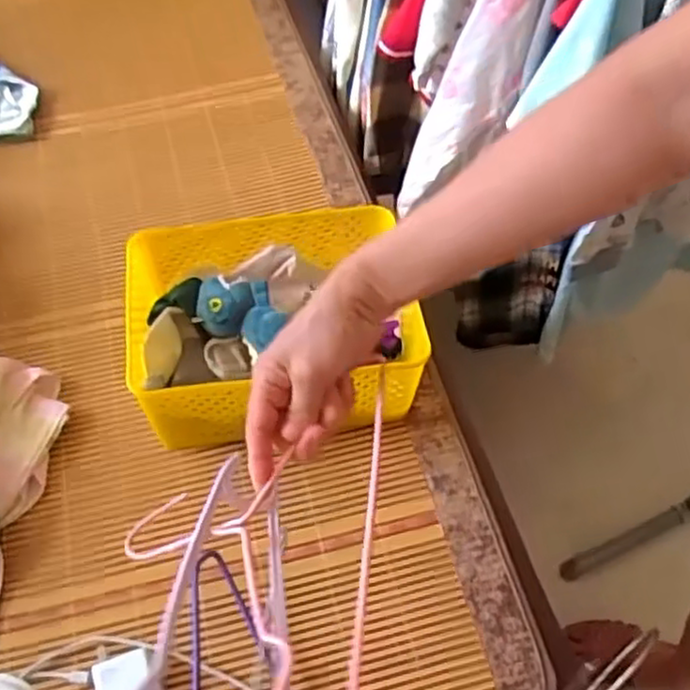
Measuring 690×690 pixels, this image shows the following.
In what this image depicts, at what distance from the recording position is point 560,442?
1397 mm

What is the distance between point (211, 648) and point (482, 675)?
0.772 ft

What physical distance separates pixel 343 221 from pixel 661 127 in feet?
1.398

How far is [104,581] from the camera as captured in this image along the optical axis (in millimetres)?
634

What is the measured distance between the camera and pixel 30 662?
23.20 inches

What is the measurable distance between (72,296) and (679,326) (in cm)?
112.8

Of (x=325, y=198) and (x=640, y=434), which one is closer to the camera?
(x=325, y=198)

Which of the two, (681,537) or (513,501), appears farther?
(513,501)

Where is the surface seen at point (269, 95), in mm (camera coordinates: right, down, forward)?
(-108, -354, 1021)

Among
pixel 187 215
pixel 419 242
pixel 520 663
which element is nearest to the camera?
pixel 419 242

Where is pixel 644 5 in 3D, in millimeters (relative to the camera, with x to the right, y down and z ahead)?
(257, -292, 634)

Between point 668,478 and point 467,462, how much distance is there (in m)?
0.851

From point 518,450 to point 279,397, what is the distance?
102.7cm

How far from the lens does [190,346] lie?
72.6cm

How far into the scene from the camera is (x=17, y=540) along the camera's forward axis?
64.6 centimetres

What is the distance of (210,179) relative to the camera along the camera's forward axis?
34.65 inches

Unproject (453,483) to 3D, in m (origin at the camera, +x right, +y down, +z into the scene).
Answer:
(0.106, 0.138, 0.690)

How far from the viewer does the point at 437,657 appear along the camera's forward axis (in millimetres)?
605

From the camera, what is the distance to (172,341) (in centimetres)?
70.5

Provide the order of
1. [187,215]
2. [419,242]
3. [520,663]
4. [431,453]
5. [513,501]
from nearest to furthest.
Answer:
1. [419,242]
2. [520,663]
3. [431,453]
4. [187,215]
5. [513,501]

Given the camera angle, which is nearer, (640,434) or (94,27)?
(94,27)

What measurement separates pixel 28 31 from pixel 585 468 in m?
1.232

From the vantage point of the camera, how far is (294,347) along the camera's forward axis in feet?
1.453
